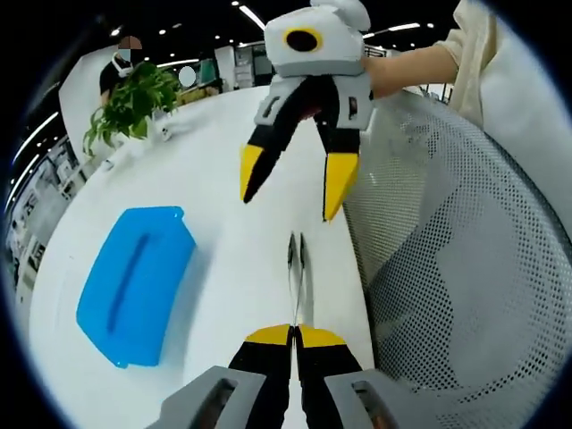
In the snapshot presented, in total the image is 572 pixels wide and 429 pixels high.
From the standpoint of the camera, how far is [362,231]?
213mm

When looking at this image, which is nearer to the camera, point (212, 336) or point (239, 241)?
point (212, 336)

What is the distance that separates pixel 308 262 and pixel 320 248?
0.069 ft

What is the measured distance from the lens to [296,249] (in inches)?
7.61

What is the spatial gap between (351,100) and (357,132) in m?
0.031

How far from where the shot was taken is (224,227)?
0.712 feet

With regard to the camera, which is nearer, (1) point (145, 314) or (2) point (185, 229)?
(1) point (145, 314)

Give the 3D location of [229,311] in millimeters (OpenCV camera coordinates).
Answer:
(-61, 71, 153)

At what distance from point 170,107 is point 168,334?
69.2cm

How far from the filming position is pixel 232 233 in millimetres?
210

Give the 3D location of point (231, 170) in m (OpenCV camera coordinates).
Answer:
(-0.112, -0.108, 0.301)

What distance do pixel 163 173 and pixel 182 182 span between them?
10.5cm

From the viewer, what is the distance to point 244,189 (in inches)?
5.72

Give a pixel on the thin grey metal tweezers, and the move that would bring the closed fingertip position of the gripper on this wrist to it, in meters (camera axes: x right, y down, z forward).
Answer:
(295,269), offset (-0.005, -0.023, 0.064)

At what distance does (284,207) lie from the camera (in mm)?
234

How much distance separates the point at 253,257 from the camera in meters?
0.189

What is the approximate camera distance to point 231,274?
0.177 m

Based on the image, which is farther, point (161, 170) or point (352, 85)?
point (161, 170)
